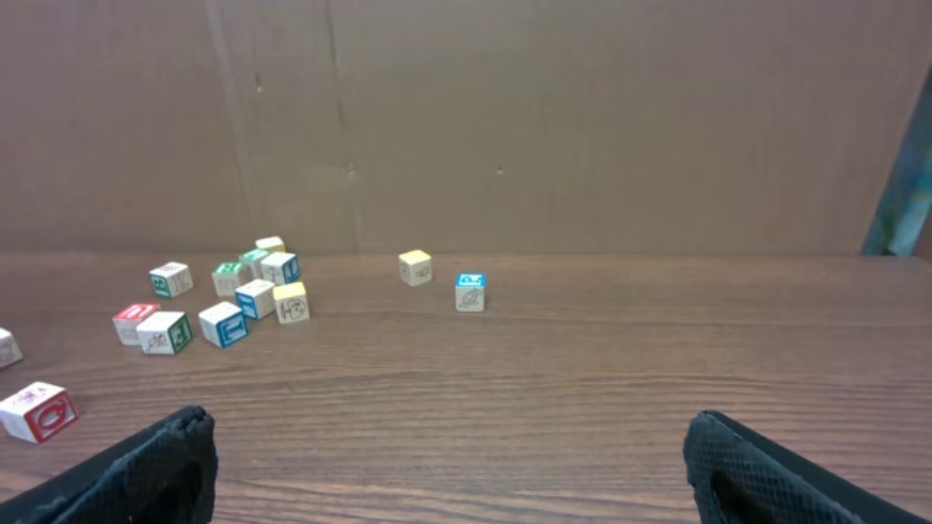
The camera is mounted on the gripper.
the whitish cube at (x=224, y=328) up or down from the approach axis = down
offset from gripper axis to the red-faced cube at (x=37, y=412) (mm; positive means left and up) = +311, -172
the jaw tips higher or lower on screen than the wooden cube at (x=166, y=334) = lower
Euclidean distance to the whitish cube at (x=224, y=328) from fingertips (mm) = 427
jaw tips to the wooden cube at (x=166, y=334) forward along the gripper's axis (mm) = 294
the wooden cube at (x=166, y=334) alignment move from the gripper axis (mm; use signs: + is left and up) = +276, -172
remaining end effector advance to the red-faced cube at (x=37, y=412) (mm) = 190
